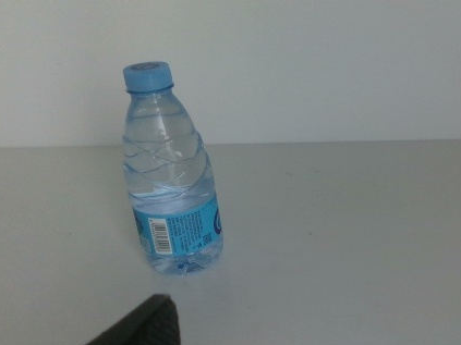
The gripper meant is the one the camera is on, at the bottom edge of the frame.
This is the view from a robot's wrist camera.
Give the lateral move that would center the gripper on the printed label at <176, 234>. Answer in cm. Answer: left by 10.5
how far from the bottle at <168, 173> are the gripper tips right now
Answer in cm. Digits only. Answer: 26.9
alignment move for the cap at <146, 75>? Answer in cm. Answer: left by 11.2; up by 3.5
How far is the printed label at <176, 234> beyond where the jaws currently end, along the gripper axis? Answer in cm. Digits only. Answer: 24.9
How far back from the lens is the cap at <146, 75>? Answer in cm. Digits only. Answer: 33.3
